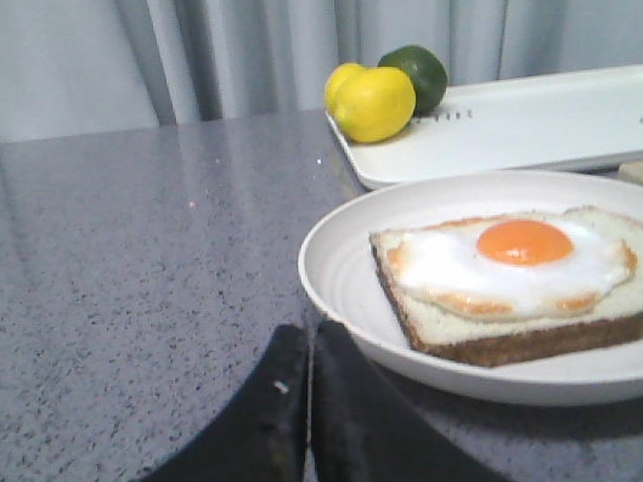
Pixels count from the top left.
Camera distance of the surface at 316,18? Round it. About 66 cm
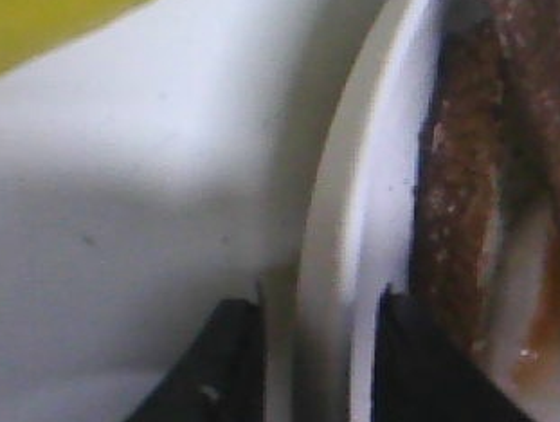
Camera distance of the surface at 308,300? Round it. About 12 cm
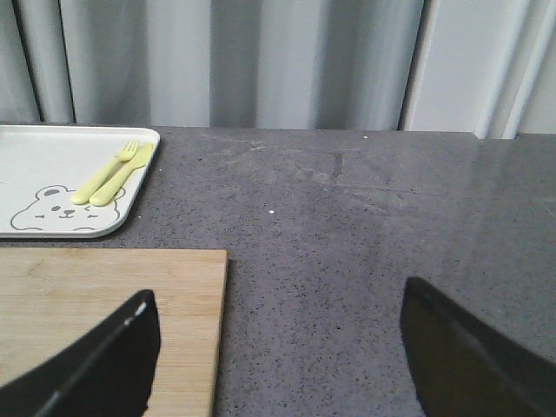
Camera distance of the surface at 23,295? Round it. About 36 cm
